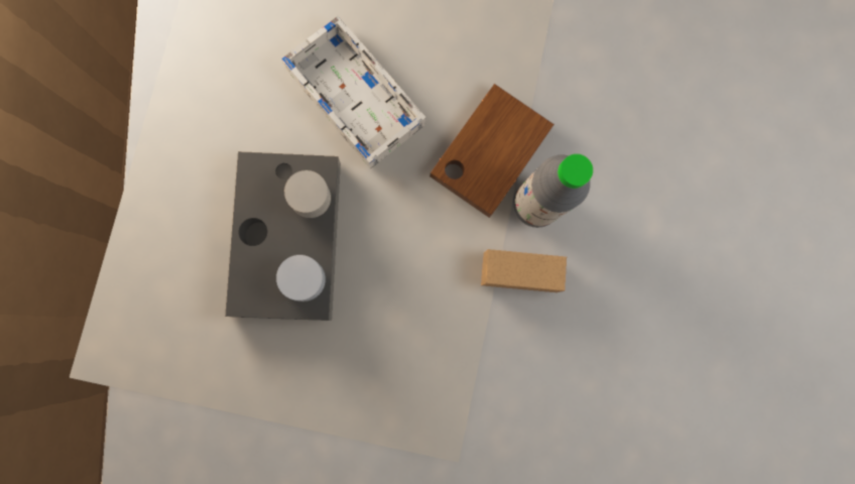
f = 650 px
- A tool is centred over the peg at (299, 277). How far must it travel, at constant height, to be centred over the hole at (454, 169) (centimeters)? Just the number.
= 21.0
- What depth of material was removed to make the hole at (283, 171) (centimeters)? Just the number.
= 0.5
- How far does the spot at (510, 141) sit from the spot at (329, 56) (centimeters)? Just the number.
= 23.7
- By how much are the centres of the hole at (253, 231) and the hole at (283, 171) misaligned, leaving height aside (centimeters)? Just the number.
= 7.5
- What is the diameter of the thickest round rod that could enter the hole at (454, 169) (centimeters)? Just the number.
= 2.3
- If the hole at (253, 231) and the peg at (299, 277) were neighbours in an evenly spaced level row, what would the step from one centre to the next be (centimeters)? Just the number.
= 7.7
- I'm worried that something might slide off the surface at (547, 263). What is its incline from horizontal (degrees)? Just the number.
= 0
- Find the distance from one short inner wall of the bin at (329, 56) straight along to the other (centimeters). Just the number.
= 14.5
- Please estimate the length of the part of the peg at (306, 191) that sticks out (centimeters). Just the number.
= 3.5
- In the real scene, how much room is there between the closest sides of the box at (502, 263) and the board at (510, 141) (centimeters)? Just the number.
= 4.1
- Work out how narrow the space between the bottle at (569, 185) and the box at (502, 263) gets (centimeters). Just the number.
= 3.6
